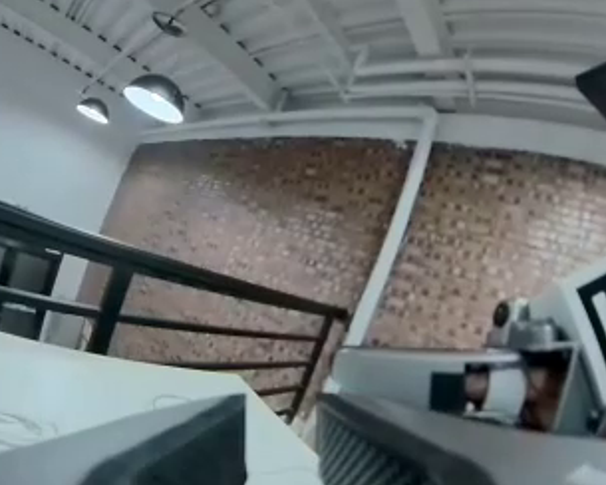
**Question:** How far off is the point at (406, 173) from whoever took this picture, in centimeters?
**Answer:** The point at (406, 173) sits about 212.3 cm away.

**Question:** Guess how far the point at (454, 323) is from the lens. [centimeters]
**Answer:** I'd say 166.9 cm.

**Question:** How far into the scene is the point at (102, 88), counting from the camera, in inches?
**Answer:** The camera is 164.3 in from the point at (102, 88).

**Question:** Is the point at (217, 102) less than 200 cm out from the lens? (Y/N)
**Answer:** N

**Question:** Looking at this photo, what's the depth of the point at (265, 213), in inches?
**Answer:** 107.0 in.

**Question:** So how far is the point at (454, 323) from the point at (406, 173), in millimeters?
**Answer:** It's about 1077 mm.

